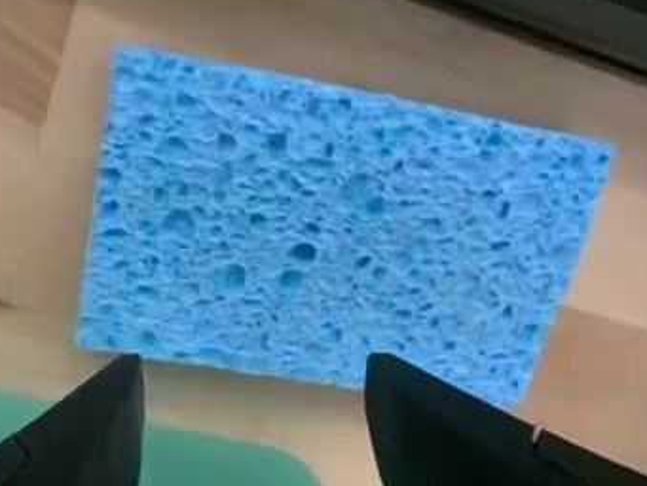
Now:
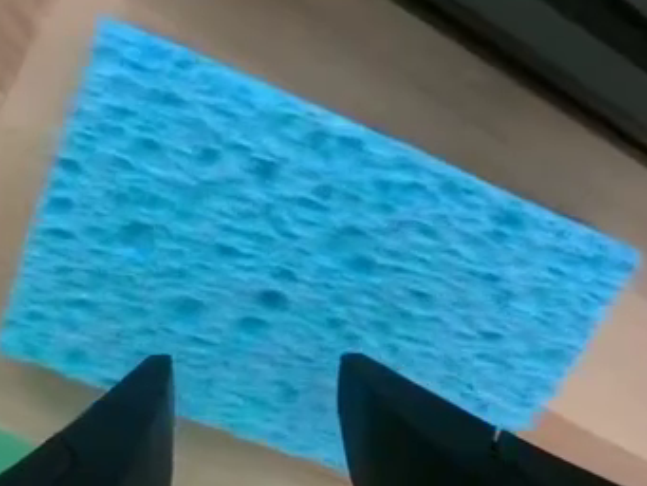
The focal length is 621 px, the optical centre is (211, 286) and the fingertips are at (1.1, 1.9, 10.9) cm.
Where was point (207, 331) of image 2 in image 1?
[254, 291]
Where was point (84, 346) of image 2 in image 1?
[151, 327]
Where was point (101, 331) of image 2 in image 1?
[163, 311]
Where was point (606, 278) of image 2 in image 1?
[590, 173]
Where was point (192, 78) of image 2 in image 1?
[198, 78]
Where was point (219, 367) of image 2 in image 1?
[270, 322]
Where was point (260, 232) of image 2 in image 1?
[281, 196]
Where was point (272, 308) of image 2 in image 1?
[305, 260]
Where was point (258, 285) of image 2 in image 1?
[289, 242]
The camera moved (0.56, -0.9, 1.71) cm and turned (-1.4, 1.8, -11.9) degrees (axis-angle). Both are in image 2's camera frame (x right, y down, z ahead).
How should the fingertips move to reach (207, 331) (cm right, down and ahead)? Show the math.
Same point in image 1: (254, 291)
Lens distortion: small
With the camera's turn undone = (254, 291) rotated by (1.4, -1.8, 11.9) degrees = (234, 283)
Parallax in y = 283 - 331 = -48 px
Pixels from centre = 283 - 286 = -3 px
Depth = (focal length * move down - pixels from centre * move ahead) / parallax = (621 * (-0.9) - (-3) * 1.71) / (-48) = (-558.9 - (-5.13)) / (-48) = -553.77 / (-48) = 11.5 cm
Right of the camera = (x - centre x) * depth / focal length = (207 - 211) * 11.5 / 621 = -0.1 cm
Down from the camera = (y - centre y) * depth / focal length = (331 - 286) * 11.5 / 621 = 0.8 cm
Offset = (right, down, depth) - fingertips = (-0.1, 0.8, 11.5) - (1.1, 1.9, 10.9) = (-1.2, -1.1, 0.6) cm
If I closed now, would that point be between the fingertips? maybe
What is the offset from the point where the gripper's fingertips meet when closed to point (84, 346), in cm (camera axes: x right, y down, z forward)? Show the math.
Same point in image 1: (151, 327)
Lens distortion: small
With the camera's turn undone = (151, 327) rotated by (1.4, -1.8, 11.9) degrees = (126, 297)
Parallax in y = 297 - 346 = -49 px
Pixels from centre = 297 - 286 = 11 px
Depth = (focal length * move down - pixels from centre * move ahead) / parallax = (621 * (-0.9) - 11 * 1.71) / (-49) = (-558.9 - 18.81) / (-49) = -577.71 / (-49) = 11.8 cm
Right of the camera = (x - centre x) * depth / focal length = (84 - 211) * 11.8 / 621 = -2.4 cm
Down from the camera = (y - centre y) * depth / focal length = (346 - 286) * 11.8 / 621 = 1.1 cm
Offset = (right, down, depth) - fingertips = (-2.4, 1.1, 11.8) - (1.1, 1.9, 10.9) = (-3.5, -0.8, 0.9) cm
If I closed now, would that point be between the fingertips? maybe
